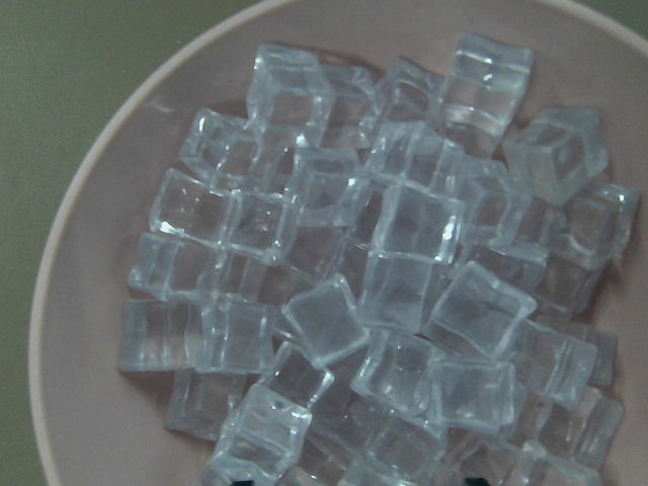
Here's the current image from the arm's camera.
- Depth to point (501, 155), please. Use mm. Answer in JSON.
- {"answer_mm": 153}
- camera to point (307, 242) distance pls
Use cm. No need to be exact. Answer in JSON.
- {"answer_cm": 16}
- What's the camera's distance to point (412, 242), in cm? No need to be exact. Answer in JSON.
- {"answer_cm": 15}
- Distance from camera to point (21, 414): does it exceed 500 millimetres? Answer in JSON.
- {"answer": false}
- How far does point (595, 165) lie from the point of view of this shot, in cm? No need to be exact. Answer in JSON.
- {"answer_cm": 15}
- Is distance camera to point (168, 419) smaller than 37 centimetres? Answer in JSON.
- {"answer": true}
